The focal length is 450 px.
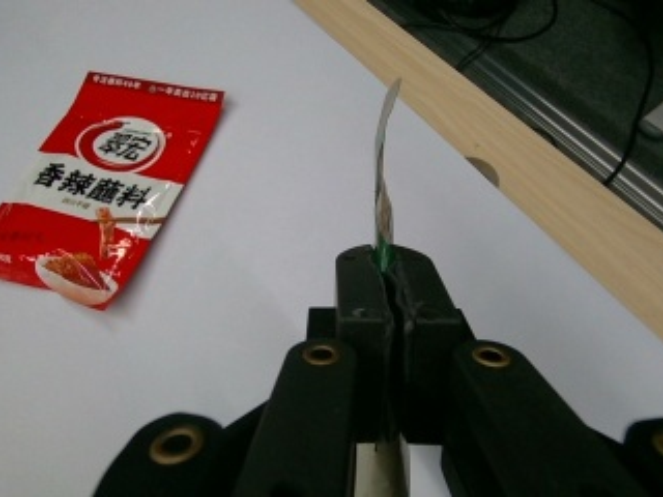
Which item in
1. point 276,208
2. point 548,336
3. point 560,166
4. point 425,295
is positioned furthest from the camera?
point 560,166

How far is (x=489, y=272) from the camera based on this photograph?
1.153ft

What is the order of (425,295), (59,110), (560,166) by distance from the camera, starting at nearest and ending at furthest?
(425,295) < (560,166) < (59,110)

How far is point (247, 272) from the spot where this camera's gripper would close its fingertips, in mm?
261

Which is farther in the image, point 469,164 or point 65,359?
point 469,164

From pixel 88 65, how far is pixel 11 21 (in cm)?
13.7

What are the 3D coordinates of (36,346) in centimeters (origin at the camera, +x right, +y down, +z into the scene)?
(-22.5, 7.5, 34.4)

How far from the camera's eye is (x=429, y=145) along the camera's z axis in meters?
0.406

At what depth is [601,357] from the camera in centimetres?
32.0

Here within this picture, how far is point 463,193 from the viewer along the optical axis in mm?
383

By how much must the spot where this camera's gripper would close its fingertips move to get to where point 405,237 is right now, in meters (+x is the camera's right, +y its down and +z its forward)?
(0.051, -0.016, 0.256)

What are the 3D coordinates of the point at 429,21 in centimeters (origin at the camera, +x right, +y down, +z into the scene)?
(32.1, -73.9, 145.7)

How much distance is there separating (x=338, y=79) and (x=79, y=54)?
0.937 feet

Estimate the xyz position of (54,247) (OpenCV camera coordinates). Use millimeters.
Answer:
(-220, -1, 358)

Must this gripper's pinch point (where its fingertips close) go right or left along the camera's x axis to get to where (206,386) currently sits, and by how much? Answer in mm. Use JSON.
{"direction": "left", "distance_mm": 99}

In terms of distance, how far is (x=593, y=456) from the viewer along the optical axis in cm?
4.9

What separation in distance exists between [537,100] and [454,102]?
999mm

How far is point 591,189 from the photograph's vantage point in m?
0.404

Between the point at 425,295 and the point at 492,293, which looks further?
the point at 492,293

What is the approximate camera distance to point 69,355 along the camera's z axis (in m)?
0.339

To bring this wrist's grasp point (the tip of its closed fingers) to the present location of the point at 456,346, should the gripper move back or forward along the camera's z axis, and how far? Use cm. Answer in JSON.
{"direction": "back", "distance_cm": 4.0}

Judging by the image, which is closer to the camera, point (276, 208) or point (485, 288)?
point (485, 288)

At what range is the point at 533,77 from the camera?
1325 mm

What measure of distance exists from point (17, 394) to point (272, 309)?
0.639 feet

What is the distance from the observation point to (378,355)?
0.078 metres

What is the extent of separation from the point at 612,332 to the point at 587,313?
0.021 m

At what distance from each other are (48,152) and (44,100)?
0.078m
